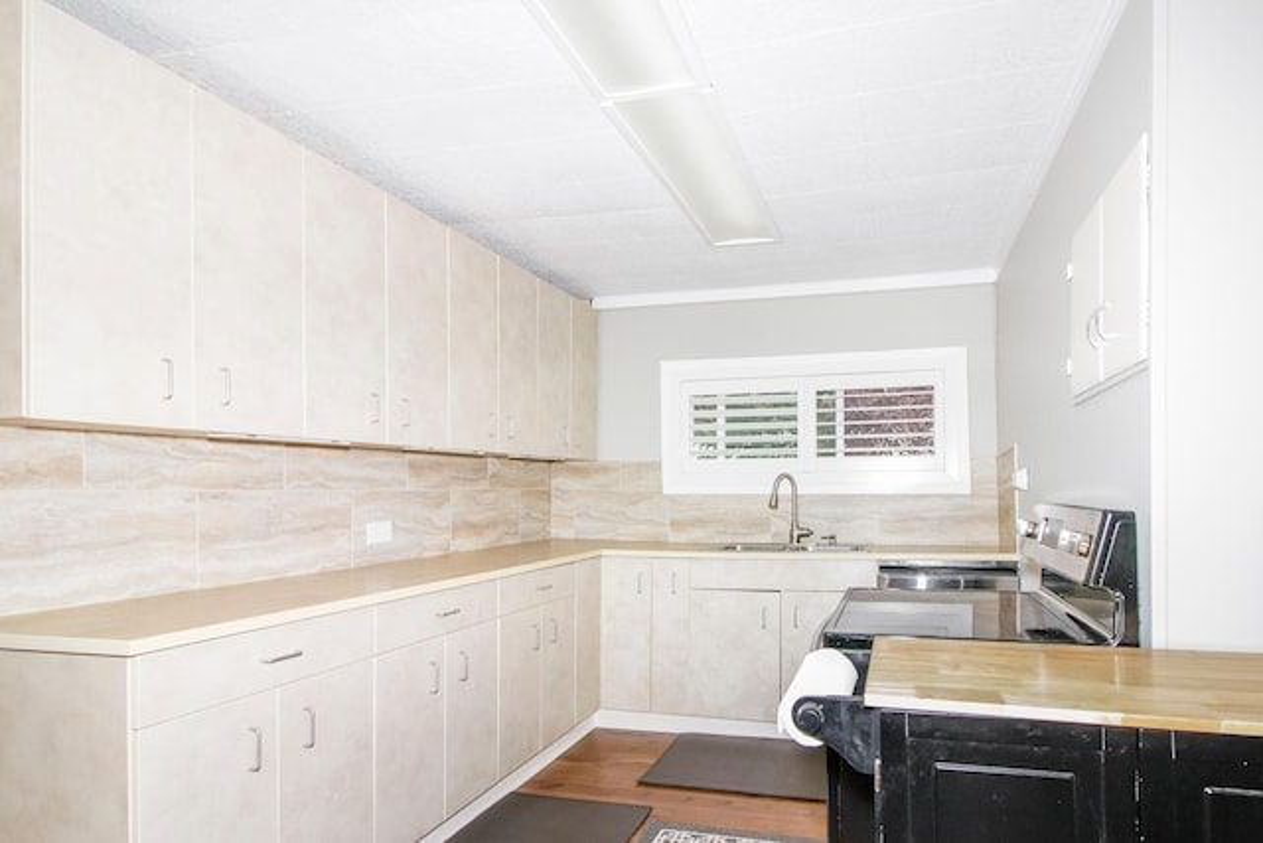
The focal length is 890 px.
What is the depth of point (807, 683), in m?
1.579
